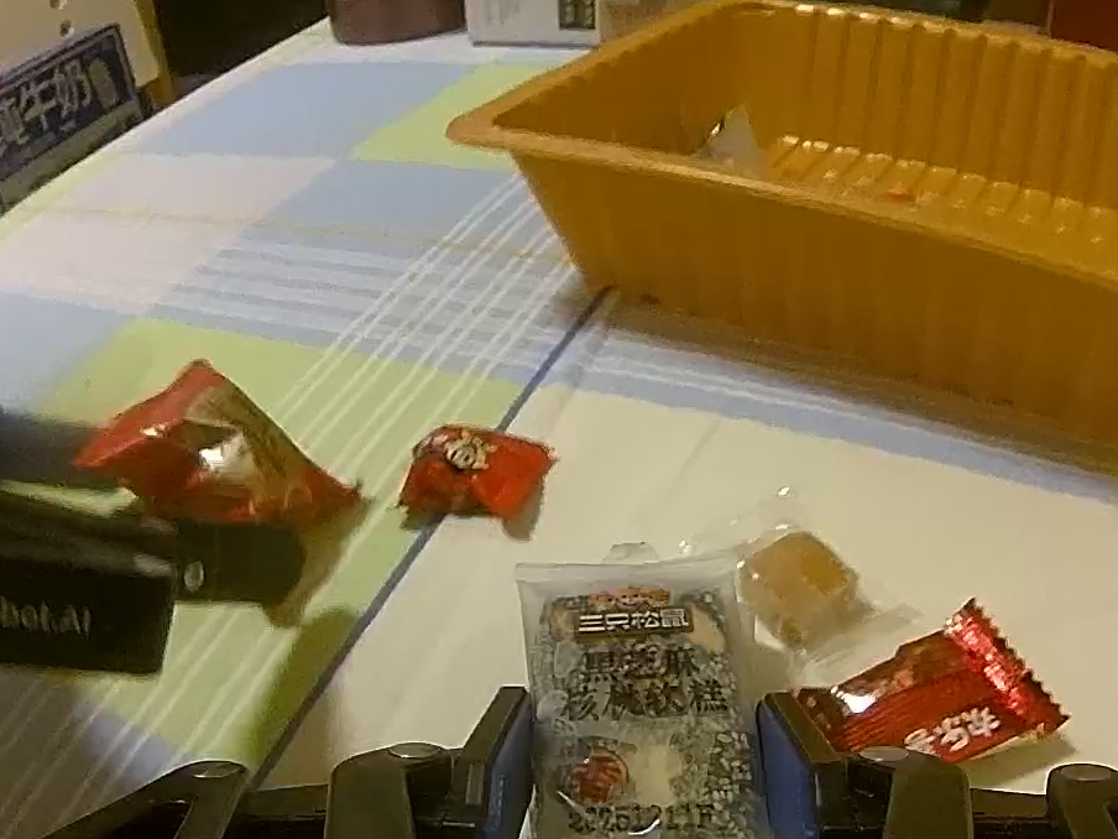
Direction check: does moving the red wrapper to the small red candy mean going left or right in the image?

Left.

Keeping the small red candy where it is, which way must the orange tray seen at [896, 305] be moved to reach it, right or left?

Left.

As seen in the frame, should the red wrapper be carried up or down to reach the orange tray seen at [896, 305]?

Up.

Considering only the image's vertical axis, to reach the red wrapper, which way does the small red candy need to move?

Down.

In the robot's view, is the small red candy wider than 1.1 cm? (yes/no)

Yes.

